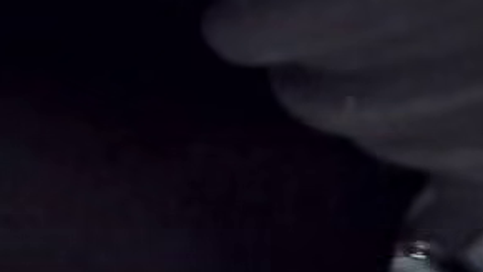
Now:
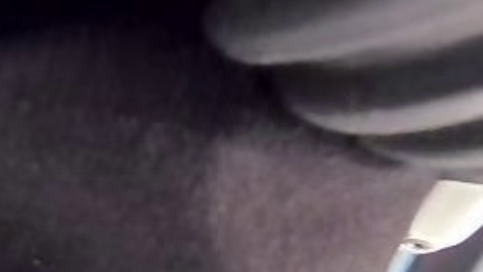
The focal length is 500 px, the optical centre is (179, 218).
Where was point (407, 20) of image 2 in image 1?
moved
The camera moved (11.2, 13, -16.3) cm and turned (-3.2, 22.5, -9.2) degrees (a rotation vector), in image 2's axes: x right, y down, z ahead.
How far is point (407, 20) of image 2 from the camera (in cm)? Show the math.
Match in image 1: it moved, so can't triangulate
Estimated depth ≈ 6.0 cm
